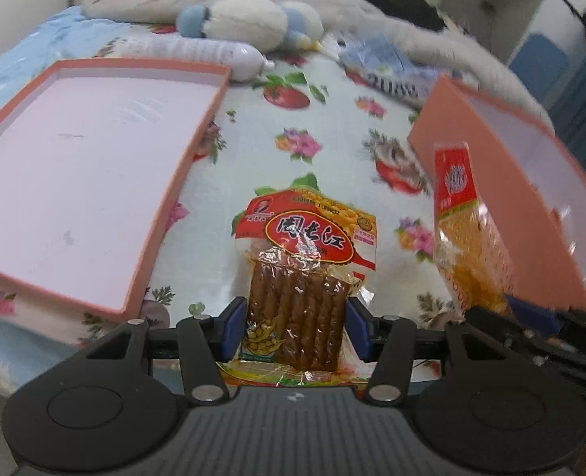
| camera depth of the brown stick pack | 152 mm |
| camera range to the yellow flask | not in view |
